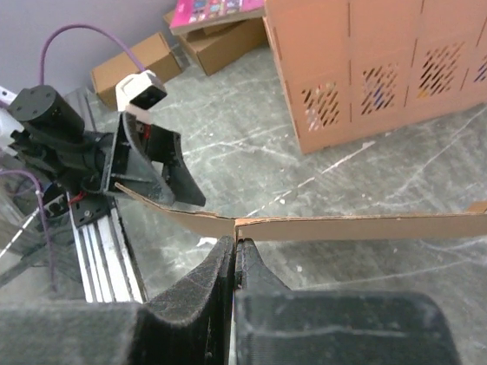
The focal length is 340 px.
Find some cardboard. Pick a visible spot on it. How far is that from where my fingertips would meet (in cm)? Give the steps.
Where the fingertips would meet: at (244, 240), depth ≈ 14.9 cm
Cardboard: at (213, 48), depth ≈ 67.8 cm
Forward = object depth - fingertip depth = 67.8 - 14.9 = 52.9 cm
Right of the fingertips ≈ -7.3 cm
Down from the fingertips ≈ -32.3 cm
Total distance = √(forward² + right² + down²) = √(52.9² + (-7.3)² + (-32.3)²) = 62.4 cm
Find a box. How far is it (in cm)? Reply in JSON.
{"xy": [153, 52], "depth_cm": 72.5}
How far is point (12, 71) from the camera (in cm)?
73.6
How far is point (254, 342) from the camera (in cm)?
3.1
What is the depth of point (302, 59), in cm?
40.5
